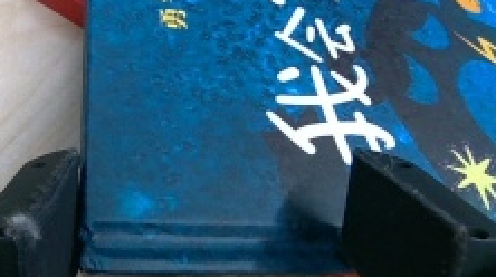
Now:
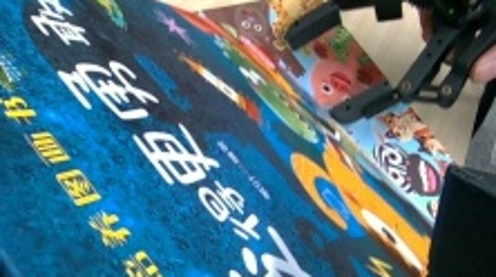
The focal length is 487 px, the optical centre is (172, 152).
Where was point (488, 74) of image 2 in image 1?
out of view
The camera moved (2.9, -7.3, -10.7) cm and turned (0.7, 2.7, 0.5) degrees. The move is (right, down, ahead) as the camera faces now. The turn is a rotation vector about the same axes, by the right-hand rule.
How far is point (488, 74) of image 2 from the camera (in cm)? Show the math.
In image 1: out of view, so can't triangulate
Depth by eye ≈ 28.6 cm
